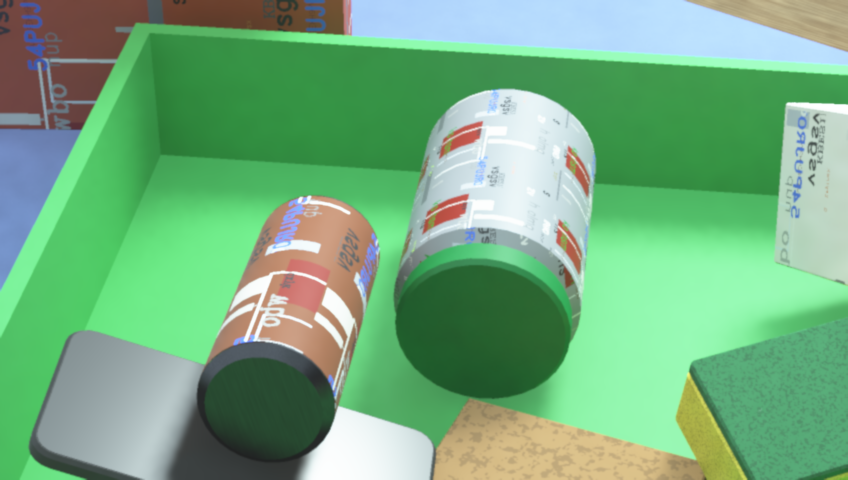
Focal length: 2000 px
viewer distance to the jar at pixel <496, 245> (inches):
33
distance the phone at pixel <166, 436> to the jar at pixel <496, 245> (inches):
6
estimated depth of the phone at pixel <166, 436> (inches):
30
camera-to-spot at pixel <541, 52> distance (inches):
38
shallower of the spot at pixel <368, 127> and the can at pixel <290, 331>:
can at pixel <290, 331>
the spot at pixel <588, 402> z-depth (inches):
34
the spot at pixel <340, 351> vs the spot at pixel <675, 147> nearer:
spot at pixel <340, 351>
the spot at pixel <177, 134> distance from lens (inches):
40
